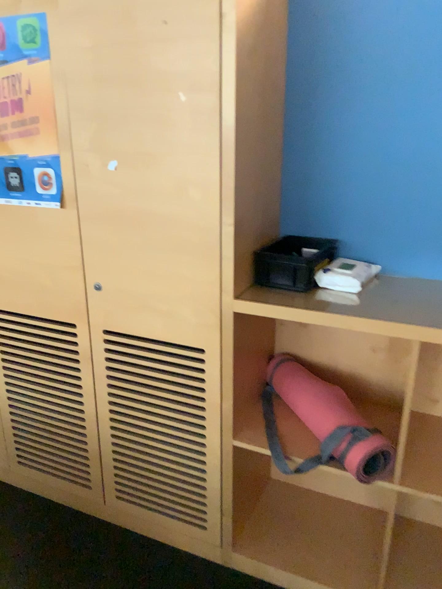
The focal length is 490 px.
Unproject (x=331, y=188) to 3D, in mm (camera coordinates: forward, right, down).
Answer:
(1725, 392, -350)

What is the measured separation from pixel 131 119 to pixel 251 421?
1081mm

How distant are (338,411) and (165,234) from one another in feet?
2.62

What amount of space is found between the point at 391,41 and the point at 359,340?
1.01 metres

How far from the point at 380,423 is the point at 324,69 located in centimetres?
125

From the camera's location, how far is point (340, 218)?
68.6 inches

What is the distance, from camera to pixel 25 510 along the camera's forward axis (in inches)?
82.7

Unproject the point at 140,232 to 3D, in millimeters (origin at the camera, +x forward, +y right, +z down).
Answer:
(1573, -256, -179)

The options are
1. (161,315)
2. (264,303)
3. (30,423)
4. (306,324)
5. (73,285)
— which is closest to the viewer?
(264,303)

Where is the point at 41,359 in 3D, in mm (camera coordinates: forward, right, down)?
(1952, -711, 282)

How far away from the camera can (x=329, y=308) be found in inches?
57.9

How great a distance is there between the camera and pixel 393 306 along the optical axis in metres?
1.50

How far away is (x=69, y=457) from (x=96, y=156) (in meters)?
1.27

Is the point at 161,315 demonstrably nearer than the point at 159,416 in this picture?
Yes

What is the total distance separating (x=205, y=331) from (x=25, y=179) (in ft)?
2.71

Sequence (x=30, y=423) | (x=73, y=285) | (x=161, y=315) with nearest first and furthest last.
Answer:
(x=161, y=315), (x=73, y=285), (x=30, y=423)

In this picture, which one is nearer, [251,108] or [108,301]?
[251,108]

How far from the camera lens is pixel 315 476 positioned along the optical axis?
210 cm

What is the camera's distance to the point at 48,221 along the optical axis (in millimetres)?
1728

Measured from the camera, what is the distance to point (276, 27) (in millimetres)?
1546

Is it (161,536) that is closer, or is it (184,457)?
(184,457)

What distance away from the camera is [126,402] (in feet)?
5.98

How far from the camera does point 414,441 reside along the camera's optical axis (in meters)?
1.67
